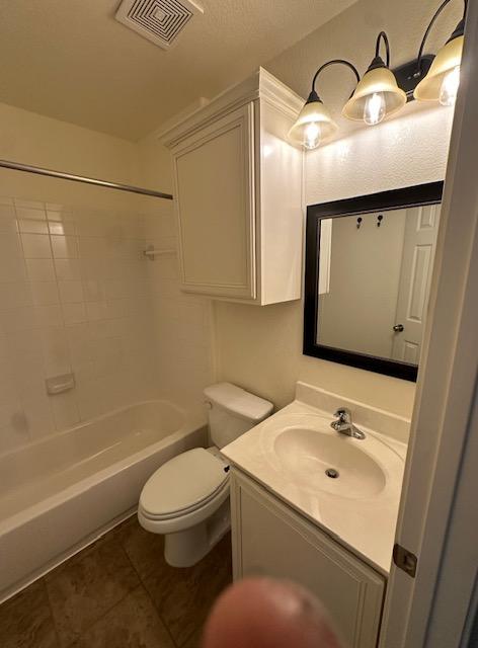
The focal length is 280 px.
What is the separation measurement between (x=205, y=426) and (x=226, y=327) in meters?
0.71

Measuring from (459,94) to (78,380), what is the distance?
2.25 meters

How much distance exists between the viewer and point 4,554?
120 centimetres

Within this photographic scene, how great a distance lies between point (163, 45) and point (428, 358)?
156 centimetres

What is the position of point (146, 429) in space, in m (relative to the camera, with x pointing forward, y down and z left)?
(2.30, 0.87, 0.76)

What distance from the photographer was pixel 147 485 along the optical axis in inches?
52.8

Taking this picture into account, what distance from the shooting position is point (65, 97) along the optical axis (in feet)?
5.01

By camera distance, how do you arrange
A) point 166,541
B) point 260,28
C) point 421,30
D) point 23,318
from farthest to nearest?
point 23,318, point 166,541, point 260,28, point 421,30

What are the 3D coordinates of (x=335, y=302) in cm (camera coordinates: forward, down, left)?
(118, -9, -41)

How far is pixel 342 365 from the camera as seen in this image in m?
1.19

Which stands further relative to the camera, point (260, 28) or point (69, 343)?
point (69, 343)

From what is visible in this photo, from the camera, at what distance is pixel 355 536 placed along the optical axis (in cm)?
72

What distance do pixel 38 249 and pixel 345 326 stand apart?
1.82 m

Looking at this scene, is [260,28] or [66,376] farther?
[66,376]

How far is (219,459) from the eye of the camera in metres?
1.51

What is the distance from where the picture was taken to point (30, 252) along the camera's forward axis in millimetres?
1701

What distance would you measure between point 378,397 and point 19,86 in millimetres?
2257

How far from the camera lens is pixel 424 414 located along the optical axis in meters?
0.44

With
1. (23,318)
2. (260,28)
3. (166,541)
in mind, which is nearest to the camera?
(260,28)

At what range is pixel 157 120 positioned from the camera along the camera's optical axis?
178 cm

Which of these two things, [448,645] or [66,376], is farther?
[66,376]

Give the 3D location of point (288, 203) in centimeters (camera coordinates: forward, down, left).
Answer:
(113, -49, -20)

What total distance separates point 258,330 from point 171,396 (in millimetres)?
1171
